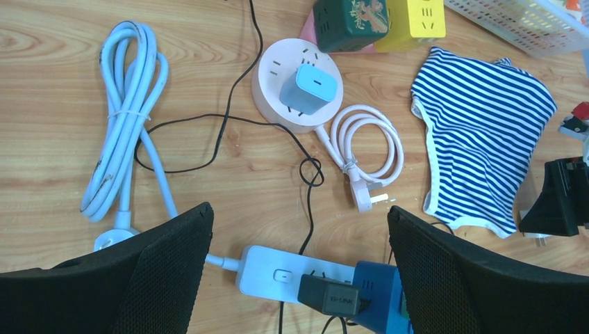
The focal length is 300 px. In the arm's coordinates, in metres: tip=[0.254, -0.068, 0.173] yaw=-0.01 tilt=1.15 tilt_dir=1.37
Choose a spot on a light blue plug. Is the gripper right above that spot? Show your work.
Light blue plug: pixel (310, 88)
Spot straight below the gripper: (235, 224)
Gap right in the image ≈ 0.046 m
Gap up in the image ≈ 0.119 m
Image right, in the arm's axes = (cos(yaw), sin(yaw)) = (cos(-0.01), sin(-0.01)) = (1.000, -0.010)
Image up, in the arm's axes = (-sin(yaw), cos(yaw)) = (0.010, 1.000)
Move = gap right · image right + gap up · image up = 0.046 · (1.000, -0.010) + 0.119 · (0.010, 1.000) = (0.047, 0.119) m
Goal = tip + move = (0.254, -0.068) + (0.047, 0.119) = (0.301, 0.051) m
Distance to move = √(0.047² + 0.119²) = 0.128 m
Lined up (within 0.02 m)? 0.128 ≥ 0.02, so no
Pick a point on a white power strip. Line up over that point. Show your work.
White power strip: pixel (273, 268)
Spot straight below the gripper: (235, 224)
Gap right in the image ≈ 0.032 m
Gap up in the image ≈ -0.041 m
Image right, in the arm's axes = (cos(yaw), sin(yaw)) = (cos(-0.01), sin(-0.01)) = (1.000, -0.010)
Image up, in the arm's axes = (-sin(yaw), cos(yaw)) = (0.010, 1.000)
Move = gap right · image right + gap up · image up = 0.032 · (1.000, -0.010) + (-0.041) · (0.010, 1.000) = (0.032, -0.041) m
Goal = tip + move = (0.254, -0.068) + (0.032, -0.041) = (0.286, -0.109) m
Distance to move = √(0.032² + (-0.041)²) = 0.052 m
Lined up already (within 0.02 m)? 0.052 ≥ 0.02, so no
